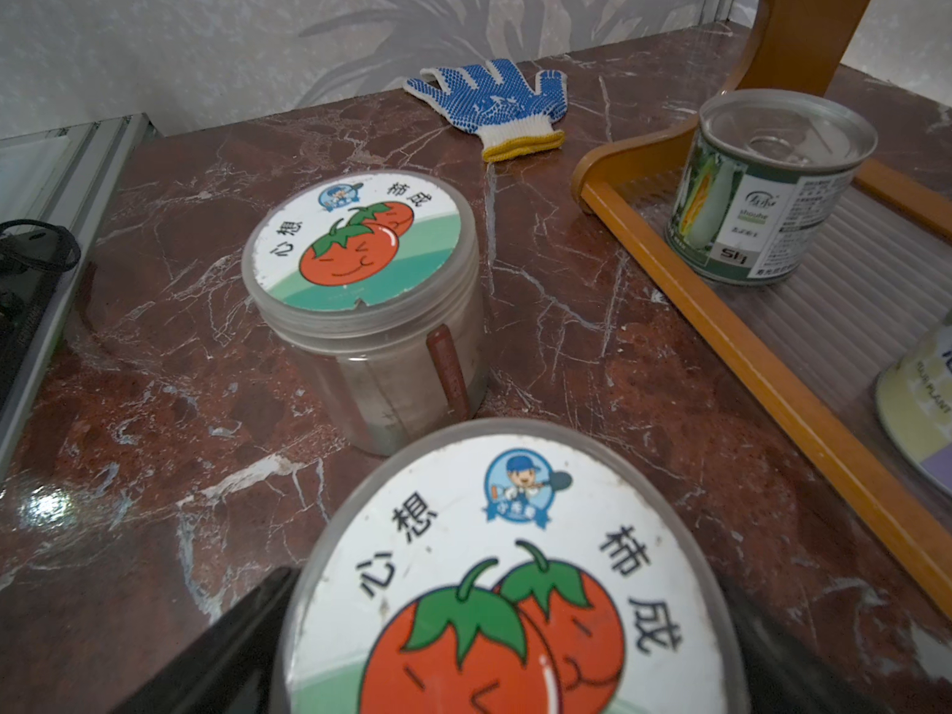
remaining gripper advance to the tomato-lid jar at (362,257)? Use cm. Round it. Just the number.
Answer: 8
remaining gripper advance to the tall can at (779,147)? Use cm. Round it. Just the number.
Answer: 15
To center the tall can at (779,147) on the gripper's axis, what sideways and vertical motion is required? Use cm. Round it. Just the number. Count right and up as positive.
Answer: +13, +8
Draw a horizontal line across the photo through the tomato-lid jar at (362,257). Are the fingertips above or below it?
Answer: below
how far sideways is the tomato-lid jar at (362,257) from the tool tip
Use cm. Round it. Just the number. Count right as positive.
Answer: -5
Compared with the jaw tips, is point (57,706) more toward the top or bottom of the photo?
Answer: bottom
